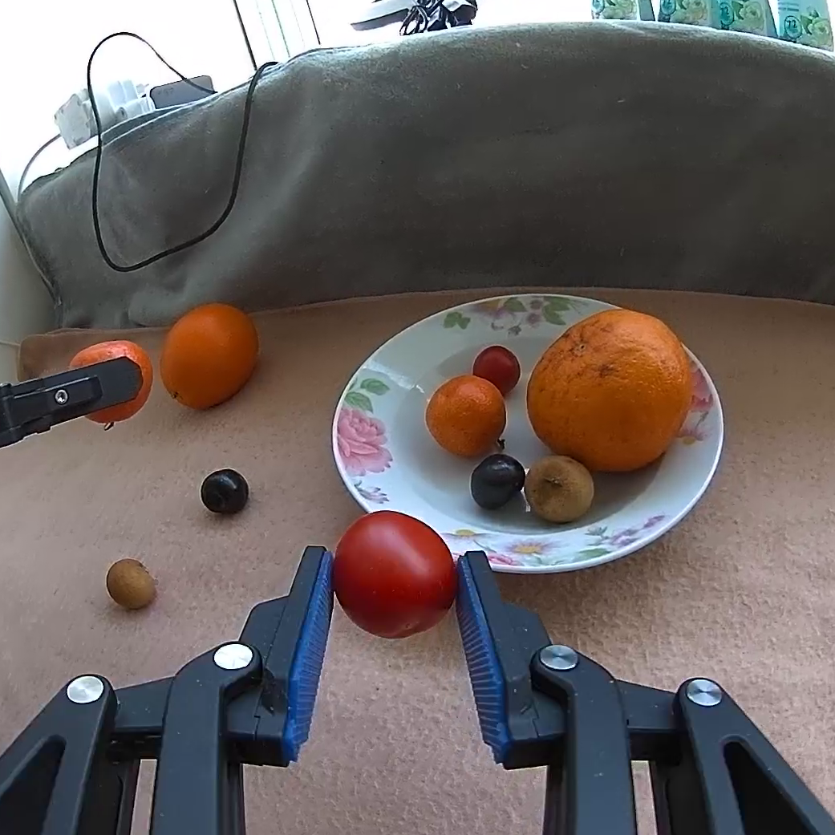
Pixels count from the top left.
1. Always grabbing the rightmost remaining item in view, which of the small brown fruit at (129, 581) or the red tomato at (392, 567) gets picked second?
The small brown fruit.
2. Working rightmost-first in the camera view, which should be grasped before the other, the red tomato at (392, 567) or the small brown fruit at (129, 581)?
The red tomato.
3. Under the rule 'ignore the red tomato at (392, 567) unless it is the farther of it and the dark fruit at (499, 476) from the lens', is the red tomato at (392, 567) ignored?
Yes.
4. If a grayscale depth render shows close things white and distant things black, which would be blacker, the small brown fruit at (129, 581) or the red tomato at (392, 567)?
The small brown fruit.
